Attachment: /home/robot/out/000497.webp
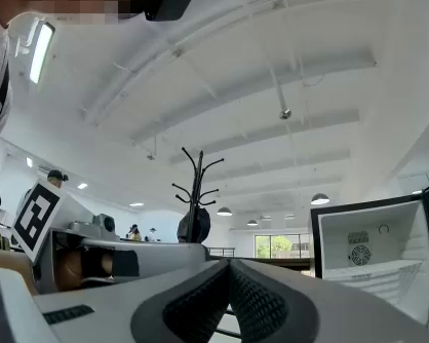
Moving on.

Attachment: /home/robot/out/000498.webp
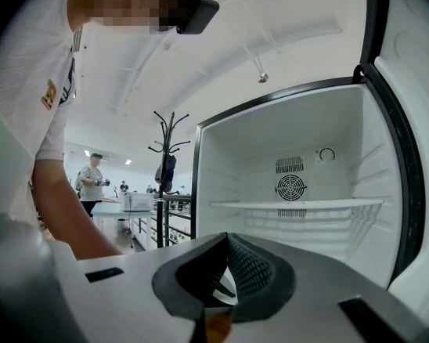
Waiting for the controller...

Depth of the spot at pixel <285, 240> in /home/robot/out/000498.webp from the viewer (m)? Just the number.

0.30

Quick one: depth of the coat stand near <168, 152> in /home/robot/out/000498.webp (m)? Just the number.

1.11

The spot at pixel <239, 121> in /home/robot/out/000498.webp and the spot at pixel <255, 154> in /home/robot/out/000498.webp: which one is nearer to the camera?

spot at pixel <239, 121> in /home/robot/out/000498.webp

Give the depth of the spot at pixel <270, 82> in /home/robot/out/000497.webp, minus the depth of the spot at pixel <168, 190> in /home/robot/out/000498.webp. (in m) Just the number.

1.65

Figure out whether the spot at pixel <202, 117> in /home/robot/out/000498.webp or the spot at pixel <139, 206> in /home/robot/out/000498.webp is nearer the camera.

spot at pixel <139, 206> in /home/robot/out/000498.webp

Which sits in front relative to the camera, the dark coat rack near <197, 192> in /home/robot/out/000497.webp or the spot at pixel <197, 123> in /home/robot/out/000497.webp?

dark coat rack near <197, 192> in /home/robot/out/000497.webp

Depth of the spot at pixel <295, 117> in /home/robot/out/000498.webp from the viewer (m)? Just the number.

0.23

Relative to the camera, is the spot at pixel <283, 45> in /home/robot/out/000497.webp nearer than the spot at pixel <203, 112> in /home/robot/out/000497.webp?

yep

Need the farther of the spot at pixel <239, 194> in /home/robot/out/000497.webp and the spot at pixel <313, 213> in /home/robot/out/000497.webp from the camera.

spot at pixel <239, 194> in /home/robot/out/000497.webp

